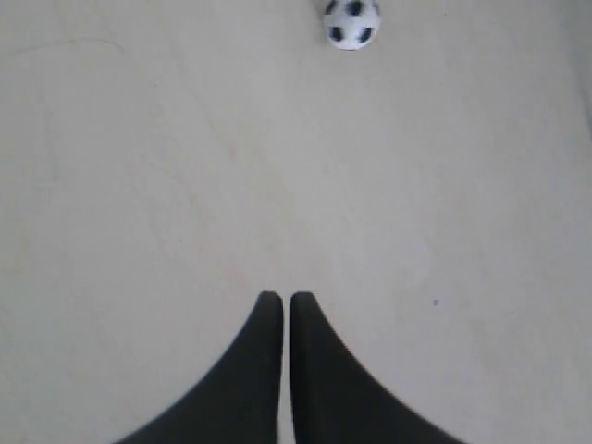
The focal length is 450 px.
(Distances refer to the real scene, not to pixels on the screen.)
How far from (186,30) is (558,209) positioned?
33.9 centimetres

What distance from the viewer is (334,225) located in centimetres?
30.6

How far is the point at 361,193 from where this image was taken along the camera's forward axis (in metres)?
0.317

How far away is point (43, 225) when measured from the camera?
0.771 ft

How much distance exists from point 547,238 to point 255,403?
39.2cm

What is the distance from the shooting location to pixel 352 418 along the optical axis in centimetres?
6.5

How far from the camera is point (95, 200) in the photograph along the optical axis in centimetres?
24.5

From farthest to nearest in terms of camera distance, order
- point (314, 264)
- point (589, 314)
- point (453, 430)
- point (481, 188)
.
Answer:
1. point (589, 314)
2. point (481, 188)
3. point (453, 430)
4. point (314, 264)

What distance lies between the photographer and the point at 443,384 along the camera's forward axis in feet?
1.092

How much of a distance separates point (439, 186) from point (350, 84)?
104 millimetres

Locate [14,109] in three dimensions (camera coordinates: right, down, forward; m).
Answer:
(-0.141, -0.047, 0.232)

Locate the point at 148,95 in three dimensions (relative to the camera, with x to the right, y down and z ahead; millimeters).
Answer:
(-83, -61, 259)

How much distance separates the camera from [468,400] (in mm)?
341

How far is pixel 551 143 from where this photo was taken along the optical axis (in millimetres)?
405

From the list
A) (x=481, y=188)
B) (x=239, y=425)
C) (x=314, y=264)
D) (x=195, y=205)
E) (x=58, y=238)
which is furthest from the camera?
(x=481, y=188)

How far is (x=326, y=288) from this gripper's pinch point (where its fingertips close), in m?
0.183

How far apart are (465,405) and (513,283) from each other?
0.340 feet

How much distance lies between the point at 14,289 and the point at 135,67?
0.433 feet

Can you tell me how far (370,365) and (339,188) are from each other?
0.399 ft

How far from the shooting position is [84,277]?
24.1 centimetres

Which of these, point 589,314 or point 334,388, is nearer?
point 334,388

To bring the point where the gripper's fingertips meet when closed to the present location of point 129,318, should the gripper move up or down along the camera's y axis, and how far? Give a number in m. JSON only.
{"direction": "down", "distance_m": 0.031}

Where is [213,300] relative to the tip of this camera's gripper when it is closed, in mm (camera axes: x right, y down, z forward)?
(-47, 25, 148)

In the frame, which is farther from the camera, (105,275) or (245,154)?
(245,154)

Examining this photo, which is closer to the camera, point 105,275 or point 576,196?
point 105,275

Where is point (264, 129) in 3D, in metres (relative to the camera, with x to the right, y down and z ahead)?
(-0.019, -0.046, 0.288)

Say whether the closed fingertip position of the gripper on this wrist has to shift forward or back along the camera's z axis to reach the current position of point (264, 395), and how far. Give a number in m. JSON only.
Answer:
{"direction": "back", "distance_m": 0.049}
